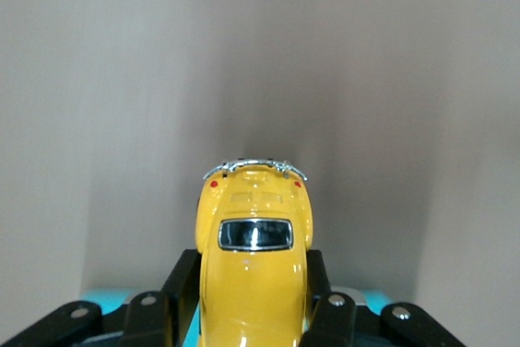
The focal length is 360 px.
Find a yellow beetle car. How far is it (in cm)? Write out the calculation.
Location: (254, 226)
Edge pixels: (202, 255), (305, 255)
Size in the image = 305 - 202 = 103 px
Actual size ~ 3.9 cm
Depth = focal length * actual size / size in the image = 360 * 3.9 / 103 = 13.6 cm
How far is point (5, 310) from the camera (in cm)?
29.8
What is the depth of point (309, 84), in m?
0.331
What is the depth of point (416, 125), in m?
0.361
